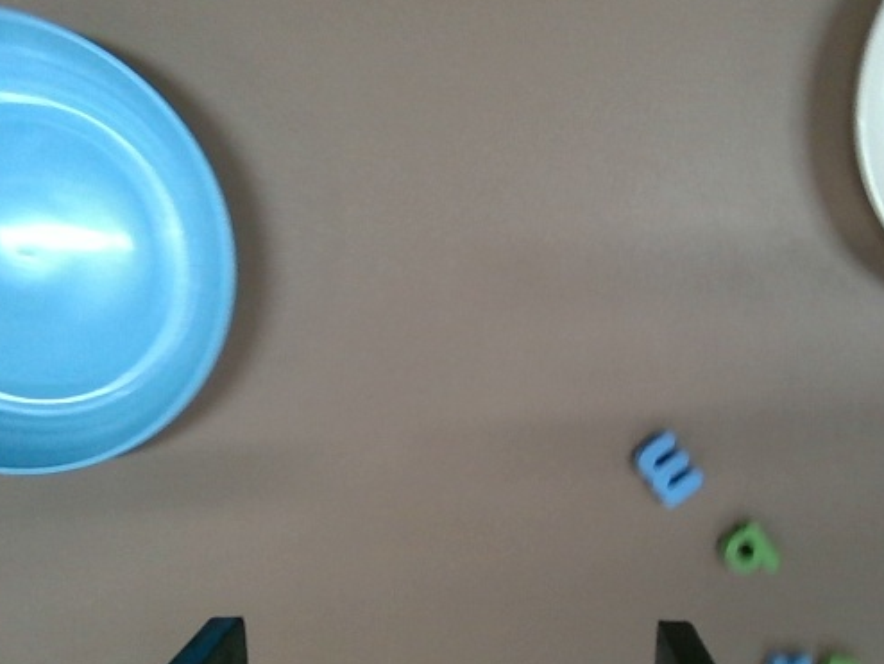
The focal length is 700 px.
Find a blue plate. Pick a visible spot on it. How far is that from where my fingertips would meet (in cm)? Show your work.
Where the fingertips would meet: pixel (450, 658), depth ≈ 16.4 cm
Blue plate: pixel (77, 244), depth ≈ 32.1 cm
Ahead = object depth - fingertip depth = 32.1 - 16.4 = 15.7 cm
Right of the fingertips ≈ -18.4 cm
Down from the fingertips ≈ -13.3 cm
Straight-line distance = √(ahead² + right² + down²) = √(15.7² + (-18.4)² + (-13.3)²) = 27.6 cm
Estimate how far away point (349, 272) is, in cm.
34.0
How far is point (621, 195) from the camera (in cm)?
34.6
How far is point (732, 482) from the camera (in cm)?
38.5
